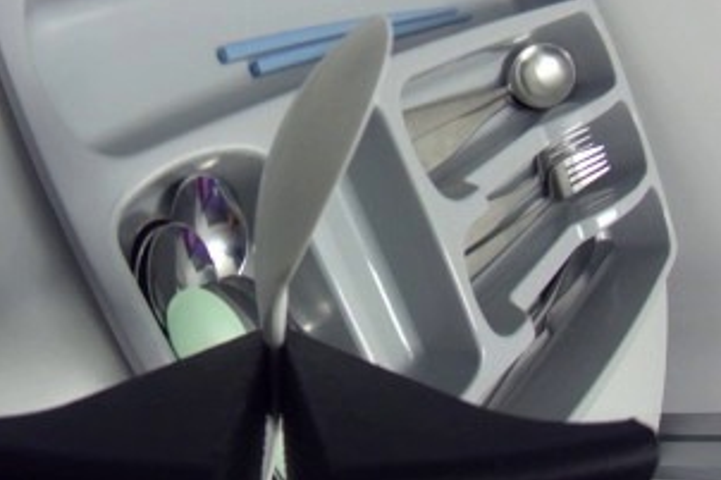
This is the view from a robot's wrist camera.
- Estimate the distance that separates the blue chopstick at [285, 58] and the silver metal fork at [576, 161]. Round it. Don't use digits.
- nine inches
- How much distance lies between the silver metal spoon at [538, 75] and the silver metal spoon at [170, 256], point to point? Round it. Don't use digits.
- eleven inches
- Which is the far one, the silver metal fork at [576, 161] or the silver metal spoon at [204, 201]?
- the silver metal fork
